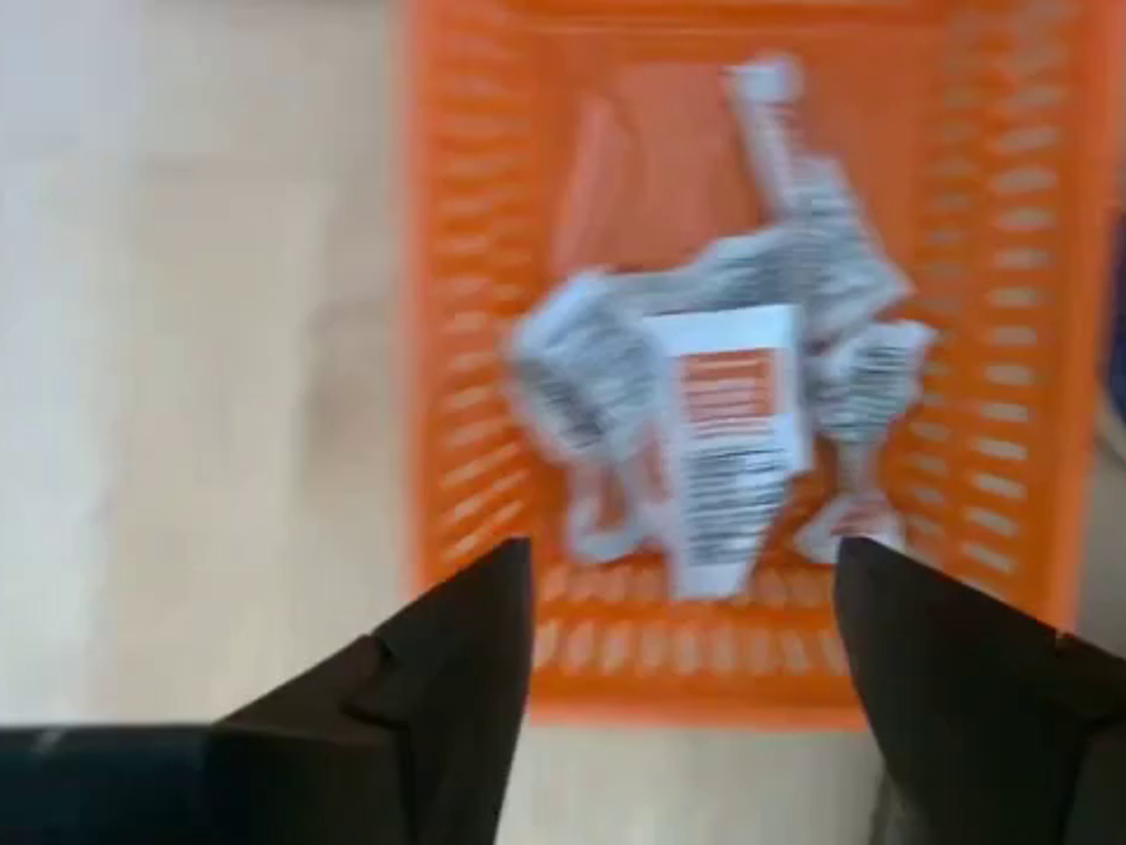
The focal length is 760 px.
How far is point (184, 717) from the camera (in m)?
0.193
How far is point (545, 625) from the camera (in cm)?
15.8
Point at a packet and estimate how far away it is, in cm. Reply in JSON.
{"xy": [733, 426], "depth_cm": 16.1}
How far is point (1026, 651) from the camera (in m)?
0.070
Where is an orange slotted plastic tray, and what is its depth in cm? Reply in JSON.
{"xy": [962, 97], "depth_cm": 15.6}
